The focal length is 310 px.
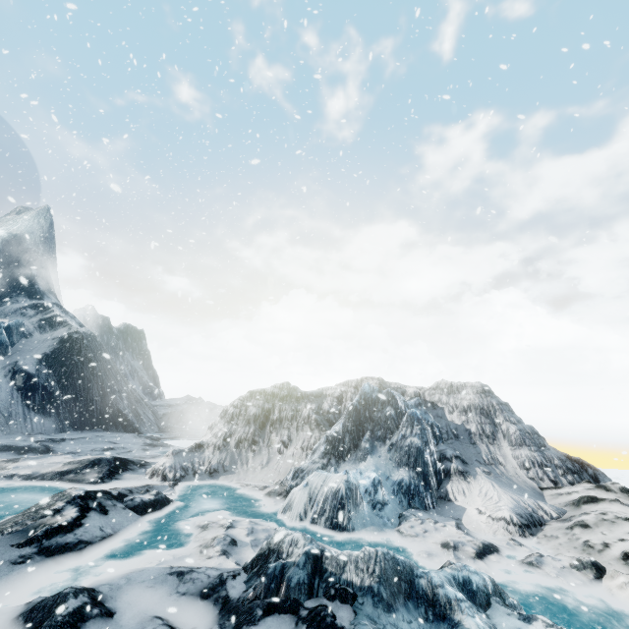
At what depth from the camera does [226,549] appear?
322 inches

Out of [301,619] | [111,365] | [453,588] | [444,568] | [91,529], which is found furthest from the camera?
[111,365]

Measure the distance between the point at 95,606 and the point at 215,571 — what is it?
7.41 feet

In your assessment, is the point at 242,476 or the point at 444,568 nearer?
the point at 444,568

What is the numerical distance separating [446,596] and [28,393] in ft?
115

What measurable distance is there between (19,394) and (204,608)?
3129cm

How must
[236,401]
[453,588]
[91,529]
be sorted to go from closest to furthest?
1. [453,588]
2. [91,529]
3. [236,401]

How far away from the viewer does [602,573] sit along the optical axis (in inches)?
315

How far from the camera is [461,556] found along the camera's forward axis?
8.67m

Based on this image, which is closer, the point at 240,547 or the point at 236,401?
the point at 240,547

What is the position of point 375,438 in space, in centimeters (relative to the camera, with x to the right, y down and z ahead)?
(315, 638, 1614)

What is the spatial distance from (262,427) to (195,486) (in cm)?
515

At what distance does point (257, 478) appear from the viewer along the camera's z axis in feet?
52.5

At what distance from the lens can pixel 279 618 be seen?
5379mm

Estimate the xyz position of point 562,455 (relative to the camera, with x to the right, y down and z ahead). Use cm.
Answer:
(1271, 722, 1611)

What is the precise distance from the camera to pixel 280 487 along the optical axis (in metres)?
13.8

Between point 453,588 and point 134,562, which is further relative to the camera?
point 134,562

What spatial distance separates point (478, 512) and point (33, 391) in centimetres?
3495

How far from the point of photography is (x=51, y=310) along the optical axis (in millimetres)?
38875

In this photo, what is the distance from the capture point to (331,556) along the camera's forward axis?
6367 mm

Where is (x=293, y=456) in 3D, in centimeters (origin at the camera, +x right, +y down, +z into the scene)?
(-117, 790, 1748)

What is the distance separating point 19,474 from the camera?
14.5 m

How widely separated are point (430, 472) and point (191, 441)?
24270 millimetres
